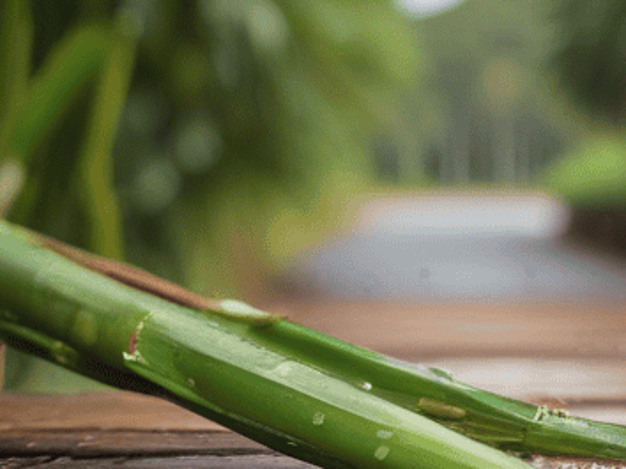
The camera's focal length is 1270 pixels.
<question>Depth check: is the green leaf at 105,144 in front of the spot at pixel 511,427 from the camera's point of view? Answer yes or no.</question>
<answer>no</answer>
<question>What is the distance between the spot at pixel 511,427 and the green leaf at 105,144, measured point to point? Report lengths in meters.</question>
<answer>0.502 m</answer>
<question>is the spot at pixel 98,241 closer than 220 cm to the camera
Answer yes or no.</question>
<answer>yes</answer>
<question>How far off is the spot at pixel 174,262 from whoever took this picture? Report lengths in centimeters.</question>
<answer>151.8 cm</answer>
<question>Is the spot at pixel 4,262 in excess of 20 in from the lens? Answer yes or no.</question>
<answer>yes</answer>
